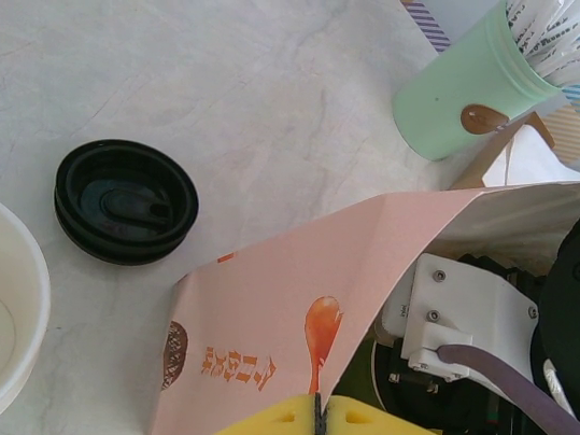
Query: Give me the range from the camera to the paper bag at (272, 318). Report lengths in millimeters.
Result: about 153 mm
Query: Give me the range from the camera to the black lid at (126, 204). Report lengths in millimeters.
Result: about 295 mm
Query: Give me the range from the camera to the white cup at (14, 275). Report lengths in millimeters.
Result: about 160 mm
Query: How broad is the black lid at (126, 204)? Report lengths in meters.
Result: about 0.090 m
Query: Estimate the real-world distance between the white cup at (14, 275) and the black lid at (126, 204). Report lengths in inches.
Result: about 5.7 in
